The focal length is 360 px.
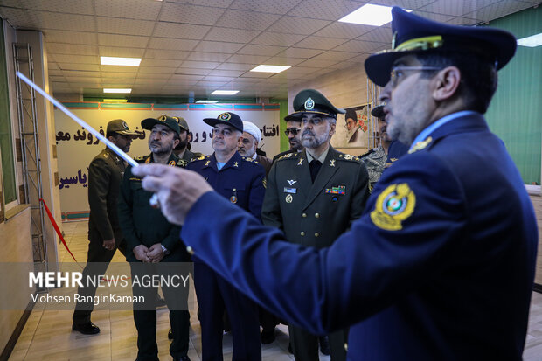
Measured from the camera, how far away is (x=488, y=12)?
13.4 feet

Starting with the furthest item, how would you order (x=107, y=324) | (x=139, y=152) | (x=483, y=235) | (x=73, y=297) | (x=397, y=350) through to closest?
(x=139, y=152)
(x=73, y=297)
(x=107, y=324)
(x=397, y=350)
(x=483, y=235)

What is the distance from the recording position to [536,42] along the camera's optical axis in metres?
3.85

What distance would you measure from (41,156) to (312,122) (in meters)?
3.40

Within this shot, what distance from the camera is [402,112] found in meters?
0.75

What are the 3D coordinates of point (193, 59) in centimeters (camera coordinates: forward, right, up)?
(620, -134, 211)

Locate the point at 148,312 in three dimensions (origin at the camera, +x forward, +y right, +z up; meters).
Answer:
(2.37, -0.82, -0.88)

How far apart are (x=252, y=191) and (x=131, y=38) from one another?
145 inches

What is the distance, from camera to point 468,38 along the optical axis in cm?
68

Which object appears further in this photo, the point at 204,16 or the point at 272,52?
the point at 272,52

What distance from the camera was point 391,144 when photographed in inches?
113

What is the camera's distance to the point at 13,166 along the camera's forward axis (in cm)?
356

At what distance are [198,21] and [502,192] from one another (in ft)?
14.6

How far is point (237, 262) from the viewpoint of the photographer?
1.81ft

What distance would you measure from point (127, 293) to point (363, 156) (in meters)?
2.94

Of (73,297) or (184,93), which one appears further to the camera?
(184,93)

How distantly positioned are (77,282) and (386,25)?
492 cm

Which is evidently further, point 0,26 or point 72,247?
point 72,247

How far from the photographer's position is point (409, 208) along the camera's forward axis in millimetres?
528

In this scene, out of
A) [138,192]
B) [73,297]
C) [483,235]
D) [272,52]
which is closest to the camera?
[483,235]

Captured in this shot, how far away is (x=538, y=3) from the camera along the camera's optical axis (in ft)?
12.4

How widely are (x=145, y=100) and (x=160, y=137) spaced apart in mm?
8821

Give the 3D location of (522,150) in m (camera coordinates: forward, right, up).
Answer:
(4.05, 2.85, 0.34)
